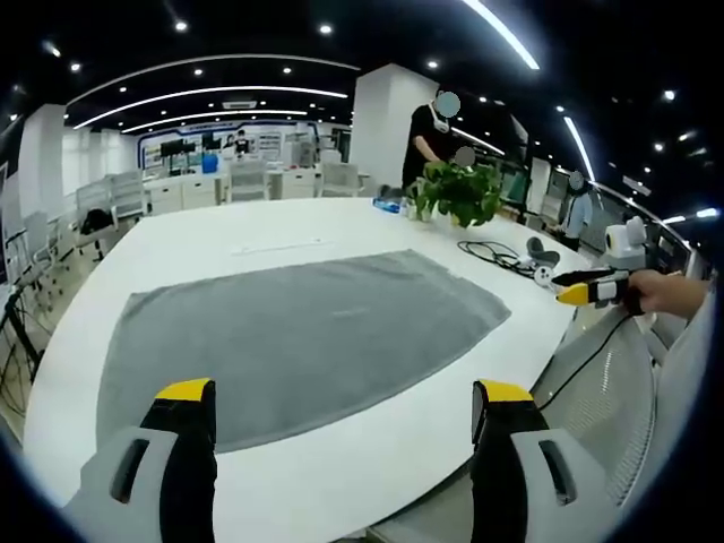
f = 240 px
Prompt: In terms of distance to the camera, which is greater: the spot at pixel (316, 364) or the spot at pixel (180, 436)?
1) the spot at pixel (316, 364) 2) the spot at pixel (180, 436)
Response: 1)

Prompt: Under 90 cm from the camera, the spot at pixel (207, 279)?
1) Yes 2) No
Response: 1)

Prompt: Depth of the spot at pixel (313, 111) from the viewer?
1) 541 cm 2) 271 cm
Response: 1)

